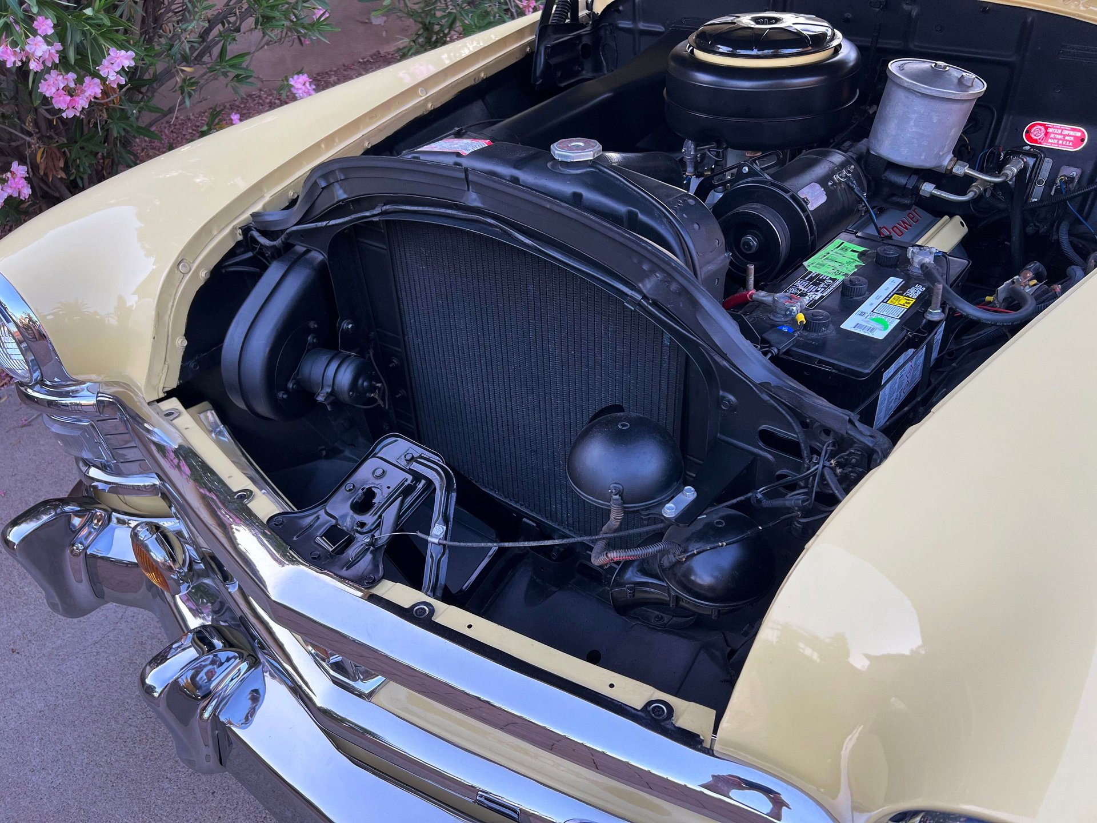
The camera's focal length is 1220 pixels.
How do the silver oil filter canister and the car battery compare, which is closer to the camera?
the car battery

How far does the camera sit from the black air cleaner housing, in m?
~1.68 m

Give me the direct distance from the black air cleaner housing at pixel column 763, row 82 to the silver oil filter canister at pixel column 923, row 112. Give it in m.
~0.25 m

